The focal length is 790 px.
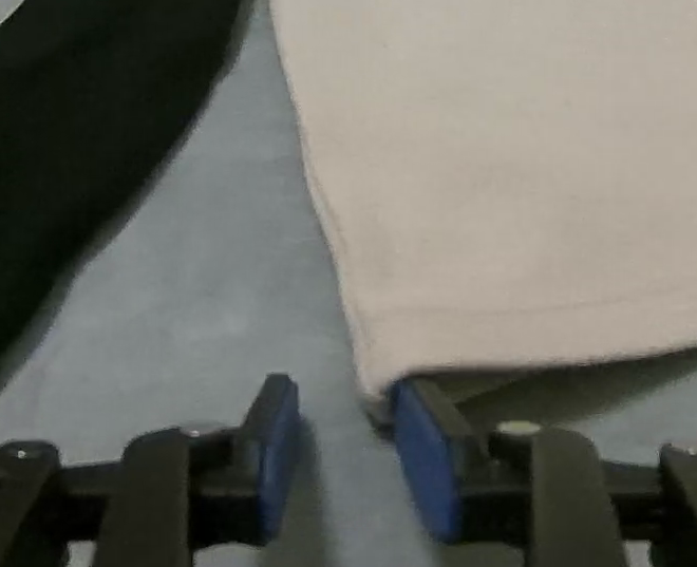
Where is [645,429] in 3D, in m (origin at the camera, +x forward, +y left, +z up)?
(0.172, -0.068, -0.035)

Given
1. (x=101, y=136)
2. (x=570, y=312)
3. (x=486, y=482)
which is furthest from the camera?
(x=101, y=136)

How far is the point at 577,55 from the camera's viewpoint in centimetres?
24.0

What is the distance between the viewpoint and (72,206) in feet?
0.713

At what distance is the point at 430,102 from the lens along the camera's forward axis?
0.227 meters

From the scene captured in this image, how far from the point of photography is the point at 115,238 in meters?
0.218

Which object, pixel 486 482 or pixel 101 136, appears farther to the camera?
pixel 101 136

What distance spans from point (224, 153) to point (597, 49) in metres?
0.125

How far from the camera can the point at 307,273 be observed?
209 mm

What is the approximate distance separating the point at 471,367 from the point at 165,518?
10.0 cm

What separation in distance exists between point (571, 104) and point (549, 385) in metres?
0.093

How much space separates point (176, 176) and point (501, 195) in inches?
3.76

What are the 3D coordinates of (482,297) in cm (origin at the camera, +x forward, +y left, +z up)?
(18.5, -3.1, -0.3)

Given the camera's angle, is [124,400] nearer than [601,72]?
Yes

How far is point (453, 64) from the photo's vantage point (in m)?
0.238

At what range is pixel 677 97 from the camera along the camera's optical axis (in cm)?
22.7

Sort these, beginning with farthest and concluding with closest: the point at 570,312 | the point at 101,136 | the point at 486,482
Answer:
the point at 101,136 → the point at 570,312 → the point at 486,482

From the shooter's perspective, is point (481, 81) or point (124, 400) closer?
point (124, 400)

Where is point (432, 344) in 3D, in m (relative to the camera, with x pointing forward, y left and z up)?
(0.173, -0.018, -0.014)

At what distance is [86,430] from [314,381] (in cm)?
5.8

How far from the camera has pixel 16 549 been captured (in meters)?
0.075

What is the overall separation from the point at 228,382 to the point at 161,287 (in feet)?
0.115

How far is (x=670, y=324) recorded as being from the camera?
0.179m
